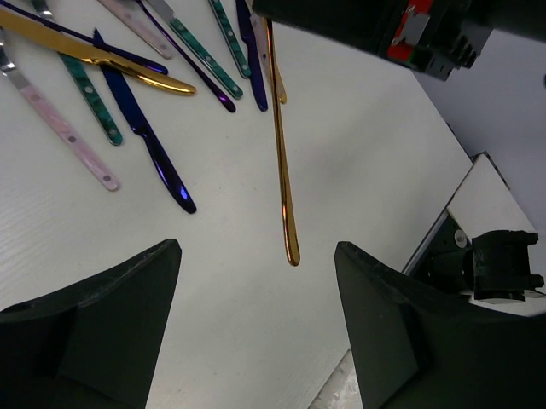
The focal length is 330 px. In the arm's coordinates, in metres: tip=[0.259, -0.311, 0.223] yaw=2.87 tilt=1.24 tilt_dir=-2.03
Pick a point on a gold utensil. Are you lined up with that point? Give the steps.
Gold utensil: pixel (35, 31)
Where the gripper would land, going straight down: (163, 283)
Offset right in the picture ≈ -0.141 m
Offset up in the picture ≈ 0.215 m
Picture right, in the arm's axes = (cos(yaw), sin(yaw)) = (cos(2.87), sin(2.87)) = (-0.963, 0.268)
Picture up, in the arm's axes = (-sin(yaw), cos(yaw)) = (-0.268, -0.963)
Move = offset right × picture right + offset up × picture up = -0.141 × (-0.963, 0.268) + 0.215 × (-0.268, -0.963) = (0.078, -0.245) m
New position = tip + move = (0.259, -0.311) + (0.078, -0.245) = (0.337, -0.556) m
Length of the move = √(0.078² + (-0.245)²) = 0.257 m
Lined up (within 0.02 m)? 0.257 ≥ 0.02, so no
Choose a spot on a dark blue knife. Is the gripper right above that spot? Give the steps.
Dark blue knife: pixel (124, 97)
Where the gripper would land, going straight down: (163, 283)
Offset right in the picture ≈ -0.060 m
Offset up in the picture ≈ 0.181 m
Picture right, in the arm's axes = (cos(yaw), sin(yaw)) = (cos(2.87), sin(2.87)) = (-0.963, 0.268)
Picture up, in the arm's axes = (-sin(yaw), cos(yaw)) = (-0.268, -0.963)
Move = offset right × picture right + offset up × picture up = -0.060 × (-0.963, 0.268) + 0.181 × (-0.268, -0.963) = (0.009, -0.190) m
New position = tip + move = (0.259, -0.311) + (0.009, -0.190) = (0.268, -0.501) m
Length of the move = √(0.009² + (-0.190)²) = 0.190 m
Lined up (within 0.02 m)? 0.190 ≥ 0.02, so no
